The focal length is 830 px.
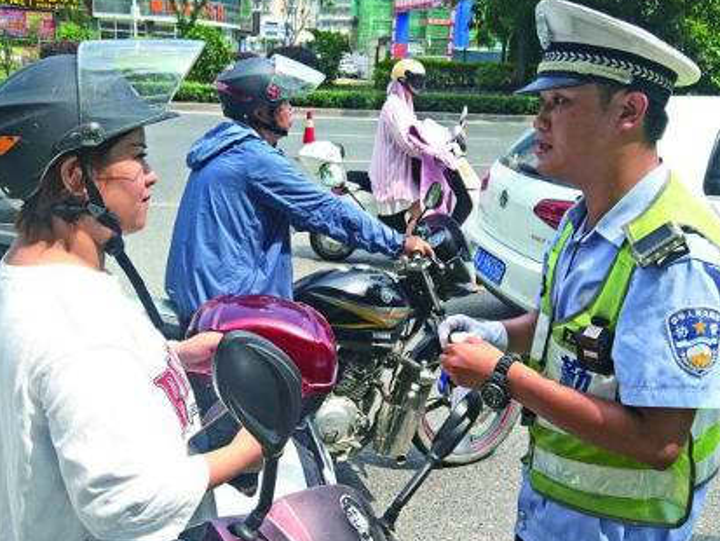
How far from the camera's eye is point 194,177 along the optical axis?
3344 mm

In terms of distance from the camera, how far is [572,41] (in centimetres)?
168

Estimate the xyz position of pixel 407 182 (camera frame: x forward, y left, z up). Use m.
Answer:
(7.14, -0.40, 0.74)

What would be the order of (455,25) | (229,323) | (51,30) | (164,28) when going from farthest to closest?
1. (164,28)
2. (51,30)
3. (455,25)
4. (229,323)

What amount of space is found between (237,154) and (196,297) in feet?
1.89

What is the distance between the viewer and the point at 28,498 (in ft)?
4.38

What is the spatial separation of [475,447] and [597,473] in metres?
2.32

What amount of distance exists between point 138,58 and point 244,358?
90cm

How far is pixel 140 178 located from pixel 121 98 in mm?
145

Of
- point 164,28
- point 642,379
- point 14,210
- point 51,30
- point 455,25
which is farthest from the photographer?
point 164,28

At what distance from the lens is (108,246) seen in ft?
4.95

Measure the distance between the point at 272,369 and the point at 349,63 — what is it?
4197cm

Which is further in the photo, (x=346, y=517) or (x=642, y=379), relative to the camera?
(x=642, y=379)

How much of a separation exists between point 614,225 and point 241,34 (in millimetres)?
67713

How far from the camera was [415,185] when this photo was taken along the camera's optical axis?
23.5ft

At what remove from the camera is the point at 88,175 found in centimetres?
146

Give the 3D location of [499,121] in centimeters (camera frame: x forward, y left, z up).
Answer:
(2157, -353, 376)

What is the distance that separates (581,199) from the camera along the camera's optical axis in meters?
1.86

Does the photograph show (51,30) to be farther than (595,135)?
Yes

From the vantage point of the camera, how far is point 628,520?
1.62m

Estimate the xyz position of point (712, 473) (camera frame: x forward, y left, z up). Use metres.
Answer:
(1.75, -0.74, -0.43)

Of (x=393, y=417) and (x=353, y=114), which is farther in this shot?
(x=353, y=114)

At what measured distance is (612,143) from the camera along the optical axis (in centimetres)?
164
